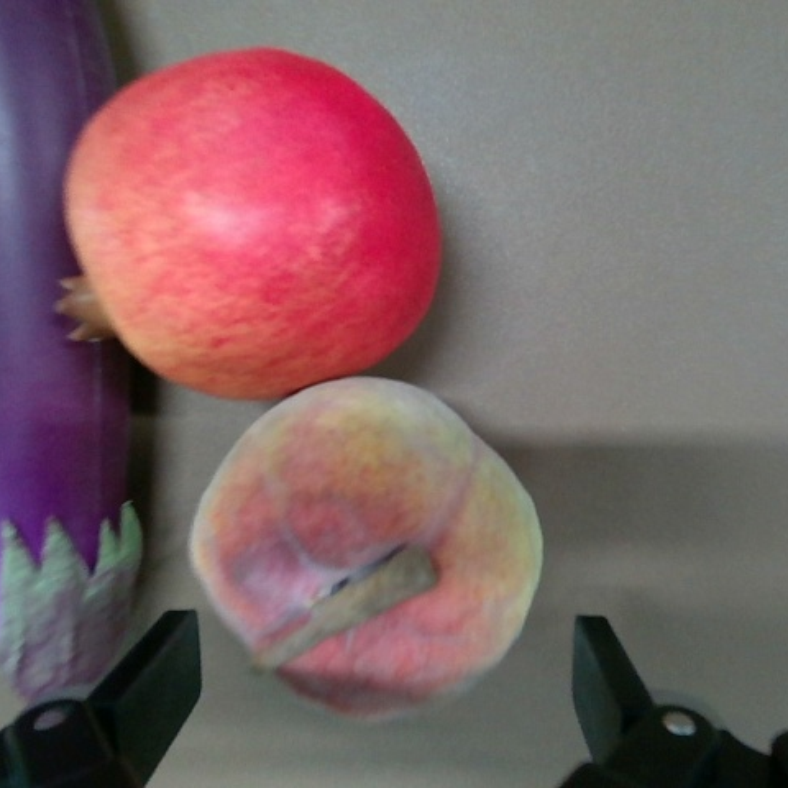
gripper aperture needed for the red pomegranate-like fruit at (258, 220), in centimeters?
The red pomegranate-like fruit at (258, 220): about 7.2 centimeters.
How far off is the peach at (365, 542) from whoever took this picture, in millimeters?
119 millimeters from the camera.
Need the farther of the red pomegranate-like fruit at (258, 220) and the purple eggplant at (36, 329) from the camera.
The purple eggplant, I'd say.
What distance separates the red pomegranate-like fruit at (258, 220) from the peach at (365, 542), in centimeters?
approx 6.3 centimeters
